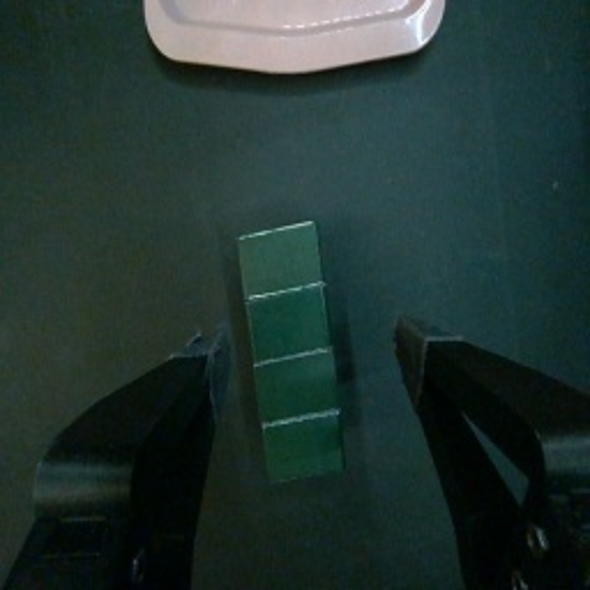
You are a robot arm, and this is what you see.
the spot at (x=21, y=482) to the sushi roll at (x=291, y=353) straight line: 0.173 m
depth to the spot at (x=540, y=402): 0.080 m
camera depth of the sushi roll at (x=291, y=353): 0.165 m
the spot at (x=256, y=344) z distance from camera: 0.166 m
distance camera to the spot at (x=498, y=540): 0.099 m
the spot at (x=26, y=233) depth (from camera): 0.204 m
